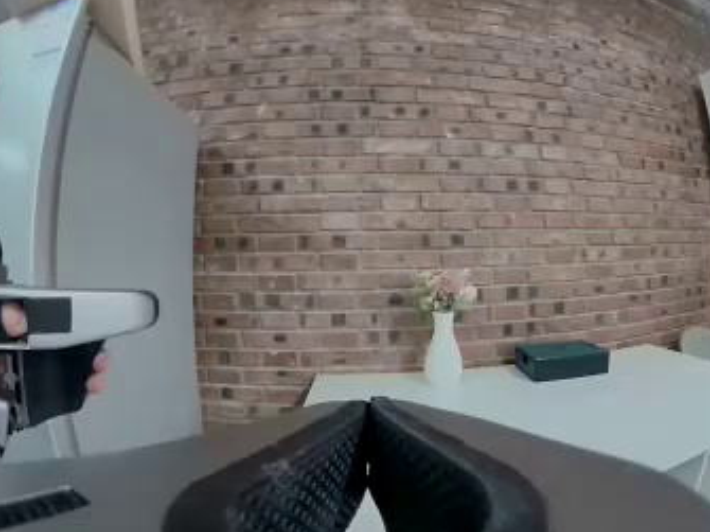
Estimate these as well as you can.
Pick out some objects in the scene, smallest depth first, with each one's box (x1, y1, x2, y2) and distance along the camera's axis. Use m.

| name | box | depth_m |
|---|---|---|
| dark green box | [515, 341, 610, 382] | 0.797 |
| white flower vase | [424, 312, 462, 388] | 0.832 |
| pink flower bouquet | [415, 271, 479, 314] | 0.851 |

